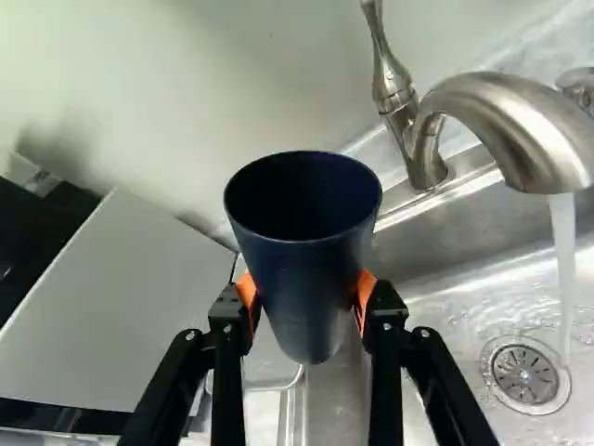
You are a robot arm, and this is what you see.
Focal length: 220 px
The point at (123,405) to the faucet at (521,120), how far, in inches? My estimate is 21.1 inches.
Tell me the distance from the viewpoint to the faucet at (521,120). Use inches. About 4.9 inches from the camera.
Where along the depth axis is the point at (414,251), counting from the camera, in inches? Its depth is about 16.6 inches.
How do the point at (437,24) and the point at (133,142) compare, which is closer to the camera? The point at (437,24) is in front.
Of the point at (199,275) and the point at (510,29), which is a longer way from the camera? Looks like the point at (199,275).
Determine the distance from the point at (133,142) to the point at (199,275). Use inches. About 11.8 inches, straight-line.
Range to the point at (123,405), in inches? About 12.3 inches.
